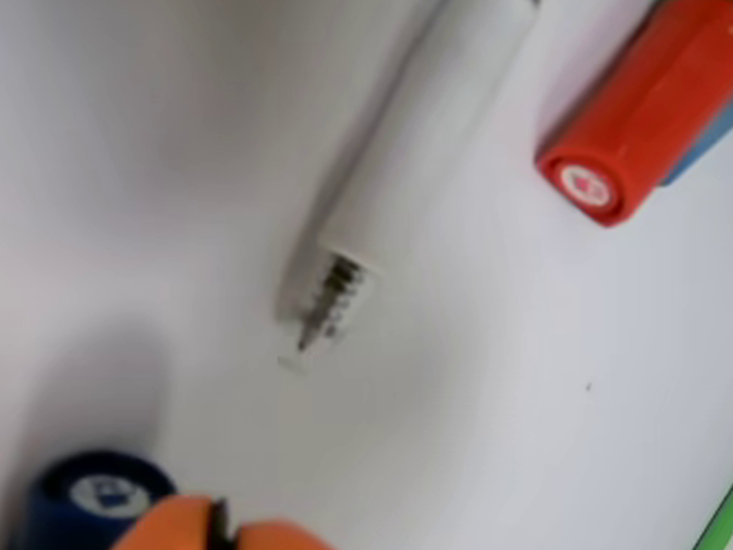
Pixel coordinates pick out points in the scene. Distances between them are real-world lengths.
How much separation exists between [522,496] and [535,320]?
49mm

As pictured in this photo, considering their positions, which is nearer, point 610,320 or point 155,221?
point 155,221

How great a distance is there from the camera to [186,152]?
7.9 centimetres

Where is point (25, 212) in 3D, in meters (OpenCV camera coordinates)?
(-0.032, -0.006, 0.069)

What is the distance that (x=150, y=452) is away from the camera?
8.9cm

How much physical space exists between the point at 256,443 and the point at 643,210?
0.322ft

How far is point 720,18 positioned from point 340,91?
6.7cm

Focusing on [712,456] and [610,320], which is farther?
[712,456]

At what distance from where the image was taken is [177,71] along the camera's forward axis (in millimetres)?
76

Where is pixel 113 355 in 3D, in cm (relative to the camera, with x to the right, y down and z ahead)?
(-2.8, 0.9, 8.1)

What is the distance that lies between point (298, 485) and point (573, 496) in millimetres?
105

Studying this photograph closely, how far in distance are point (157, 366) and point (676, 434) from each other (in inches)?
7.53

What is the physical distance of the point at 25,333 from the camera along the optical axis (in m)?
0.073

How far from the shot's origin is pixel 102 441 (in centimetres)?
8.4

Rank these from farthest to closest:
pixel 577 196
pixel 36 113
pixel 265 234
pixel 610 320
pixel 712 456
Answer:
pixel 712 456
pixel 610 320
pixel 577 196
pixel 265 234
pixel 36 113

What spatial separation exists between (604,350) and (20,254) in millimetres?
135

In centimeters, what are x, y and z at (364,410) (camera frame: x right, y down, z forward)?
(0.0, 2.1, 11.8)

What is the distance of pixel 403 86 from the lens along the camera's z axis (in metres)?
0.095

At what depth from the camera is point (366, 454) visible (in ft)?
0.402

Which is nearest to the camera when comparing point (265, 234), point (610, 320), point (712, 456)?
point (265, 234)

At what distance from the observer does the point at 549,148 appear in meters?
0.124

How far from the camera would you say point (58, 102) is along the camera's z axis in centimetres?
6.8

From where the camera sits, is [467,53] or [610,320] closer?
[467,53]
